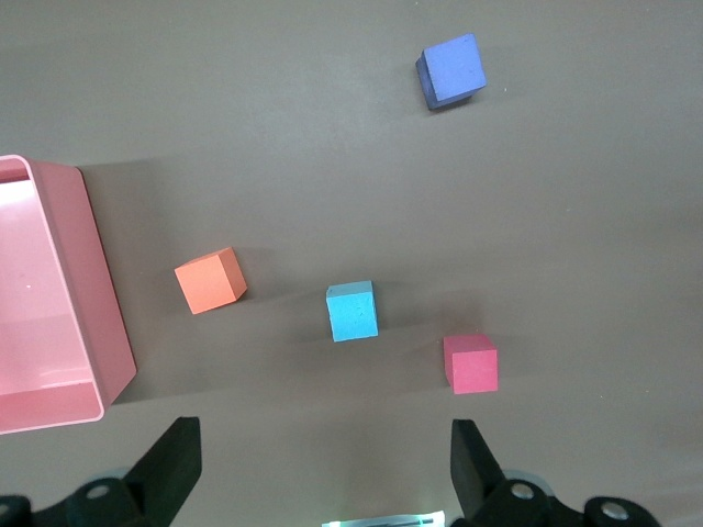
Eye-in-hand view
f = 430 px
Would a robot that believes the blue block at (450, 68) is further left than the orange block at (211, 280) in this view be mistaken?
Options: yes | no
yes
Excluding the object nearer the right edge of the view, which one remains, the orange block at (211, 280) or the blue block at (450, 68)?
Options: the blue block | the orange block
the orange block
